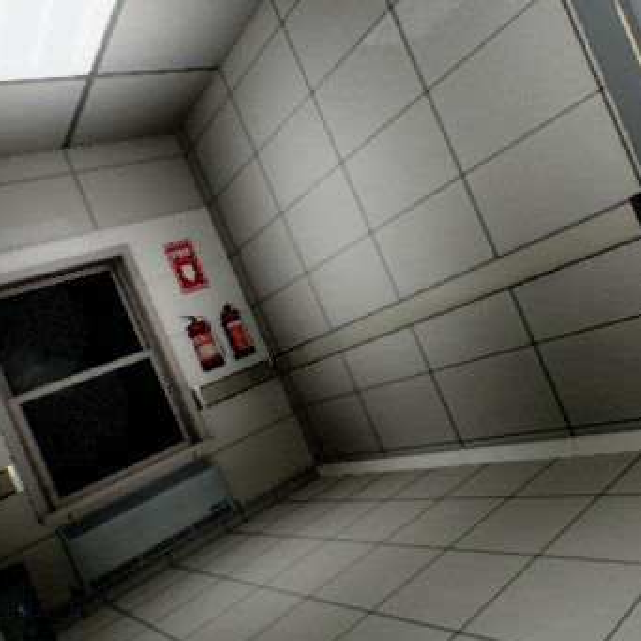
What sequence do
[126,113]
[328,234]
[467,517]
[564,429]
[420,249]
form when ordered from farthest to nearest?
[126,113]
[328,234]
[420,249]
[564,429]
[467,517]

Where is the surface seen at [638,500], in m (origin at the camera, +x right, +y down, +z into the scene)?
(1.29, 0.74, 2.40)

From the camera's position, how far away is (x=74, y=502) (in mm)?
4187

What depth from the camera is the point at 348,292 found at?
426 centimetres

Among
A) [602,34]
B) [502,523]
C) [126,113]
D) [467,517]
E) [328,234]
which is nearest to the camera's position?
[602,34]

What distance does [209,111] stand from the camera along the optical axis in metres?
4.91

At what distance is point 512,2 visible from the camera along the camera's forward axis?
109 inches

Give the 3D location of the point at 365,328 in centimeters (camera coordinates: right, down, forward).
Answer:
(31, 6, 416)

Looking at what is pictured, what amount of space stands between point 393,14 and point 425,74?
374 mm

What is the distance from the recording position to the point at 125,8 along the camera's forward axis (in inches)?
139

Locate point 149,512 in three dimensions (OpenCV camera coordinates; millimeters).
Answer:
(-1243, 1402, 4328)

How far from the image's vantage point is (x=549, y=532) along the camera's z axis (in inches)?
96.4

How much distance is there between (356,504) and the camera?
3.99 m

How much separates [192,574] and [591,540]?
2.70 m

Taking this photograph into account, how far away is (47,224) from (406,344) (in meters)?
2.87

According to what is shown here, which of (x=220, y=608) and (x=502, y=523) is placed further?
(x=220, y=608)

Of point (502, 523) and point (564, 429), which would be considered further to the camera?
point (564, 429)

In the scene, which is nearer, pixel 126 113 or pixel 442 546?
pixel 442 546

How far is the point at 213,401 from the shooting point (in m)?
4.90

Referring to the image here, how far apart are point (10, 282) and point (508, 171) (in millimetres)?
3480

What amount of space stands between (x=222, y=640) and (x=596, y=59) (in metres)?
3.04

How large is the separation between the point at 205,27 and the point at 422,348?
2533mm

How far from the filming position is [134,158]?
5155mm
